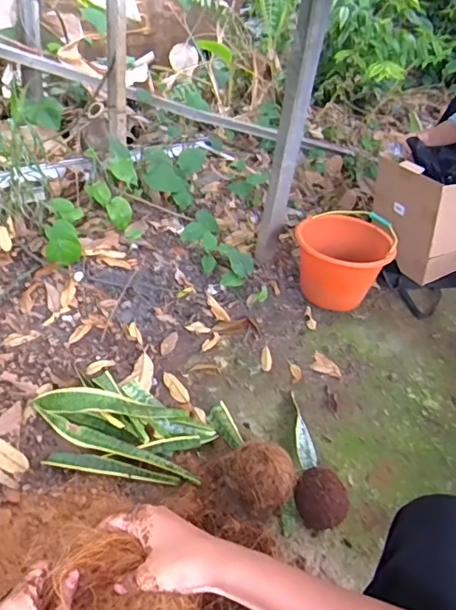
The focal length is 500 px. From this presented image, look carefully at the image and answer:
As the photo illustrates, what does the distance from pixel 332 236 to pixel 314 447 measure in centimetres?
60.5

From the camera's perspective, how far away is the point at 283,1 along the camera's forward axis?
2251 millimetres

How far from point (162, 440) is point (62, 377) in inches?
11.33

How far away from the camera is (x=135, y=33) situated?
2.446 metres

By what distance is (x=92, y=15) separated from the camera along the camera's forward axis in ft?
5.763

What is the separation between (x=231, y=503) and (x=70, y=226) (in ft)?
2.666

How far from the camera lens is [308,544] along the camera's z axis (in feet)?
2.881

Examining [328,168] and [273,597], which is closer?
[273,597]

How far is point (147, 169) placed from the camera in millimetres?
1543

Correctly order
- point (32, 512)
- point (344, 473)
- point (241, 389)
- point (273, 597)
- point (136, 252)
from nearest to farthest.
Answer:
point (273, 597) < point (32, 512) < point (344, 473) < point (241, 389) < point (136, 252)

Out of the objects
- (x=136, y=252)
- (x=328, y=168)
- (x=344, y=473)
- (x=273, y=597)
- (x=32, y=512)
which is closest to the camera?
(x=273, y=597)

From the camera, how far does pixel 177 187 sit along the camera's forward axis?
1548mm

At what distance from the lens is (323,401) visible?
114.0 cm

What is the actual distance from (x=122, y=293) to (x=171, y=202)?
461 millimetres

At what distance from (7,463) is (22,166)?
0.689 metres

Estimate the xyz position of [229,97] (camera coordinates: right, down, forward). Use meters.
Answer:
(0.007, -0.921, 2.192)

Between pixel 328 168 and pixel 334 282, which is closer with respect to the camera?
pixel 334 282

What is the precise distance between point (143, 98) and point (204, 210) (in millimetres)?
528

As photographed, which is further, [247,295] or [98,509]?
[247,295]

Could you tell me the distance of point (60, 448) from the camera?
1.014 meters

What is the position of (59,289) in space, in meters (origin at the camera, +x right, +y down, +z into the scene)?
(-0.430, -0.039, 1.280)

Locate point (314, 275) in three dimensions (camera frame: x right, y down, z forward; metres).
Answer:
(0.241, -0.082, 1.393)

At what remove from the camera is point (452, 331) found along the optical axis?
1.345 meters
